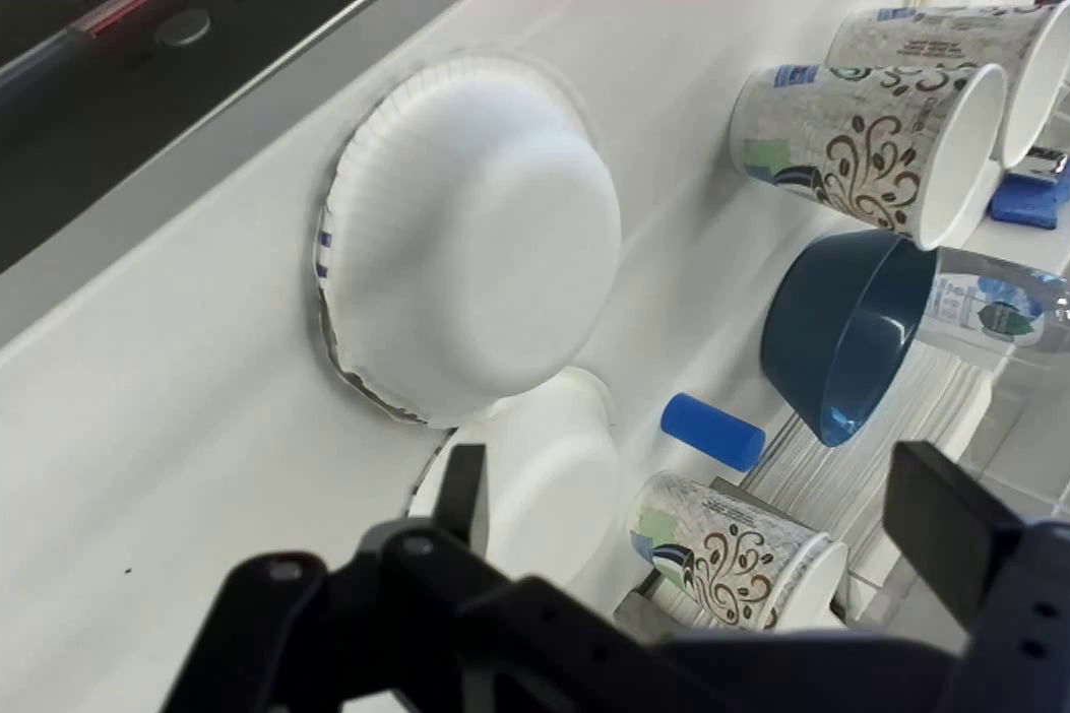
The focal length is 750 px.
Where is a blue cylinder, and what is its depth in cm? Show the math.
Position in the image: (711, 431)
Endpoints: (665, 410), (760, 455)
Size in the image = √((760 − 665)² + (455 − 410)²) = 105 px
Actual size ≈ 6.7 cm
Depth = focal length × actual size ÷ size in the image = 750 × 6.7 ÷ 105 = 47.9 cm
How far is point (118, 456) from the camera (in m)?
0.232
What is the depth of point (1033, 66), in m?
0.396
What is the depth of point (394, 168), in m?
0.248
